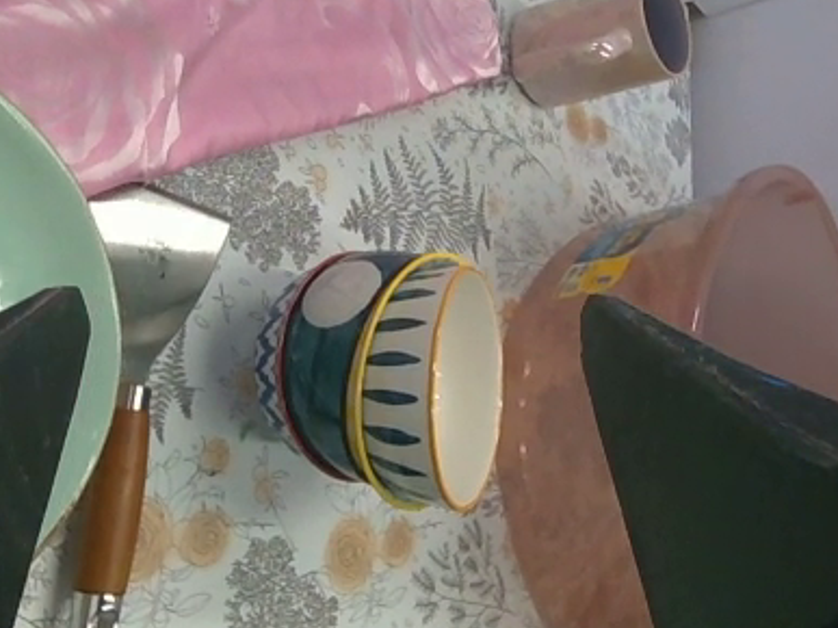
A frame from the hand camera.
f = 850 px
Swinging the camera left or right: which one points it more away from the wooden handle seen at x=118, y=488? -> right
If the gripper was sweeping rightward in the camera view to line up with the wooden handle and stopped now, which describes its error, stopped short or overshot? -> overshot
